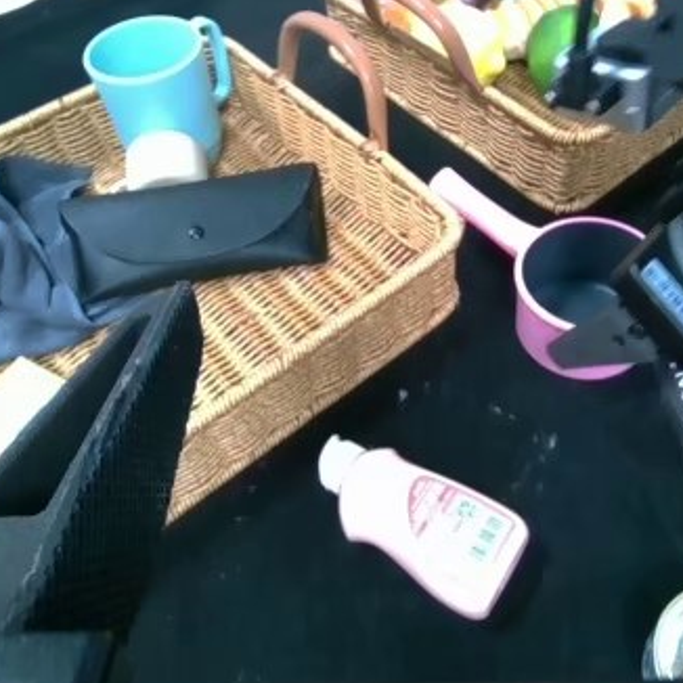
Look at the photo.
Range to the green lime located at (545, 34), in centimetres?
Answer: 51.2
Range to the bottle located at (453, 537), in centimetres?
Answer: 32.5
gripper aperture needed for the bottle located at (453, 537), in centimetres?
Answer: 4.6
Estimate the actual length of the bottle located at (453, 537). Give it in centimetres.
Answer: 11.0
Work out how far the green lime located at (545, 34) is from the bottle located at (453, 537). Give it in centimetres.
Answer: 38.1
